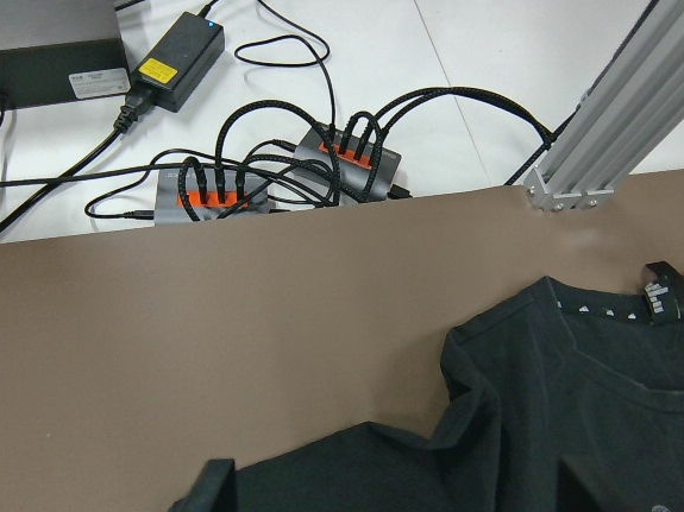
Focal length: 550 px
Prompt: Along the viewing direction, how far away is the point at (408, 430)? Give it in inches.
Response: 14

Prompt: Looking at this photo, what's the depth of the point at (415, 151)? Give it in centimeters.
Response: 57

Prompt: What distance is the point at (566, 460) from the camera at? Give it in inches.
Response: 5

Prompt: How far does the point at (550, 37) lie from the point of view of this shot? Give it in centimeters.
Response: 72

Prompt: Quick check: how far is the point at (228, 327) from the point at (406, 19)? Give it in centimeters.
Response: 49

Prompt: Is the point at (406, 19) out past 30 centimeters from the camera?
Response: yes

